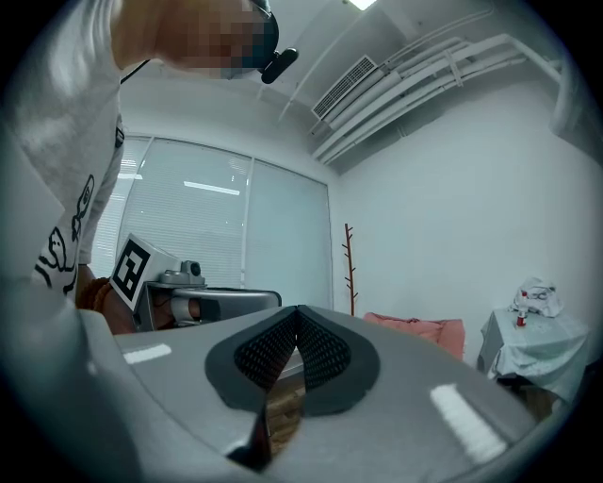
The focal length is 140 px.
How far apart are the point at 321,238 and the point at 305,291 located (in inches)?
25.17

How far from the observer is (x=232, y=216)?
3.774 ft

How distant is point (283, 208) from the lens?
4.741 feet

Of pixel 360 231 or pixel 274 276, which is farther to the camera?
pixel 360 231

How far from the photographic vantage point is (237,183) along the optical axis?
120.9 centimetres

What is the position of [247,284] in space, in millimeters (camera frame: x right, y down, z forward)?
(-452, 384, 1142)

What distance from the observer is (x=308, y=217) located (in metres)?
1.619

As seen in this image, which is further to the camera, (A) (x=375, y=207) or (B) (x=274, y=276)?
(A) (x=375, y=207)

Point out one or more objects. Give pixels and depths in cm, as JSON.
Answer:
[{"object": "armchair", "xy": [415, 330], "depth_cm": 60.1}]

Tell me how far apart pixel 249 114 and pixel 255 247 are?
161.4 centimetres

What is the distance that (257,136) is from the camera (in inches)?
54.48

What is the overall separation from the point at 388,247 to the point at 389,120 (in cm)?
141.3

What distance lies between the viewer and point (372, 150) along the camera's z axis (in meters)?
1.589

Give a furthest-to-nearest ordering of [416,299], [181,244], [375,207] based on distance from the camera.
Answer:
[375,207]
[416,299]
[181,244]

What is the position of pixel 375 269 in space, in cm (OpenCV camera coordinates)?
(85.4, 34.1, 149.2)

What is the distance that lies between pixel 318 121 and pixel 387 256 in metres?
1.929

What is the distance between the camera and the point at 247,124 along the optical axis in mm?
1326

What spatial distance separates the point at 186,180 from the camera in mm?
952
